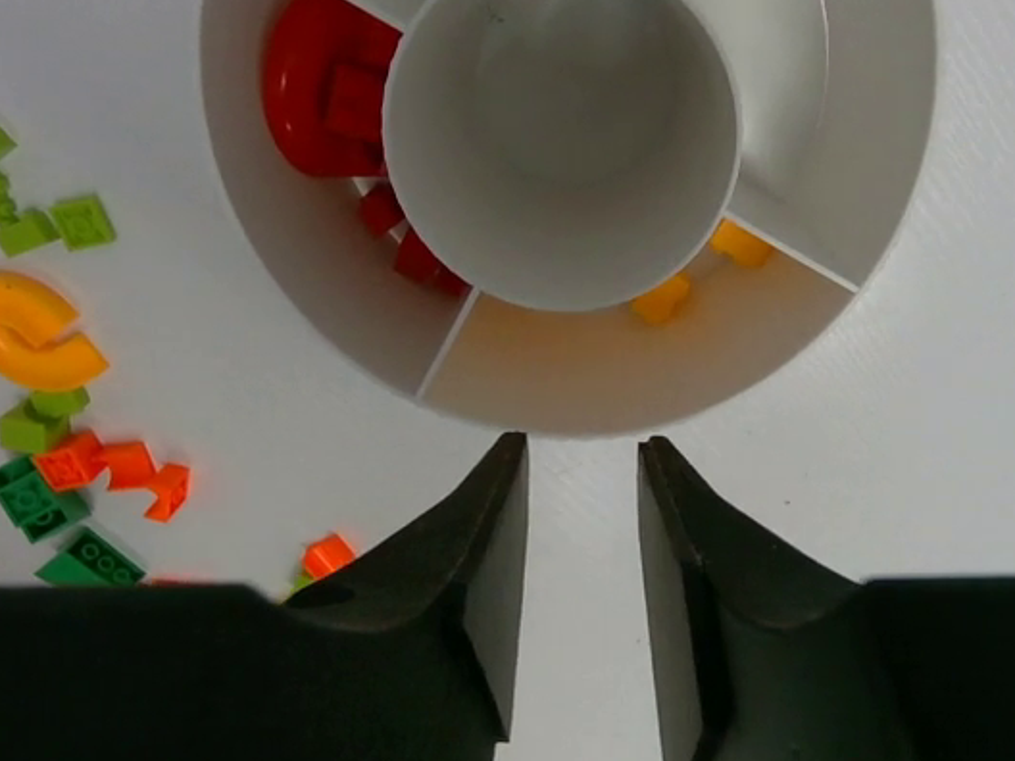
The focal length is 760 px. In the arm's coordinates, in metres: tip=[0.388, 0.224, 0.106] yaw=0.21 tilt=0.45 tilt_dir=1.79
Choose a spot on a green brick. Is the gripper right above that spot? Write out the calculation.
Green brick: at (85, 225)
Spot straight below the gripper: (585, 258)
Gap right in the image ~ -0.169 m
Gap up in the image ~ 0.013 m
Image right, in the arm's axes = (cos(yaw), sin(yaw)) = (cos(0.21), sin(0.21)) = (0.978, 0.208)
Image up, in the arm's axes = (-sin(yaw), cos(yaw)) = (-0.208, 0.978)
Move = gap right * image right + gap up * image up = -0.169 * (0.978, 0.208) + 0.013 * (-0.208, 0.978) = (-0.168, -0.022) m
Goal = tip + move = (0.388, 0.224) + (-0.168, -0.022) = (0.220, 0.202) m
Distance to move = sqrt((-0.168)**2 + (-0.022)**2) = 0.169 m
Lined up (within 0.02 m)? 0.169 >= 0.02, so no
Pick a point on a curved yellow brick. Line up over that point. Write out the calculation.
Curved yellow brick: at (58, 366)
Spot straight below the gripper: (585, 258)
Gap right in the image ~ -0.189 m
Gap up in the image ~ -0.037 m
Image right, in the arm's axes = (cos(yaw), sin(yaw)) = (cos(0.21), sin(0.21)) = (0.978, 0.208)
Image up, in the arm's axes = (-sin(yaw), cos(yaw)) = (-0.208, 0.978)
Move = gap right * image right + gap up * image up = -0.189 * (0.978, 0.208) + (-0.037) * (-0.208, 0.978) = (-0.177, -0.075) m
Goal = tip + move = (0.388, 0.224) + (-0.177, -0.075) = (0.211, 0.149) m
Distance to move = sqrt((-0.177)**2 + (-0.075)**2) = 0.192 m
Already lined up (within 0.02 m)? 0.192 >= 0.02, so no
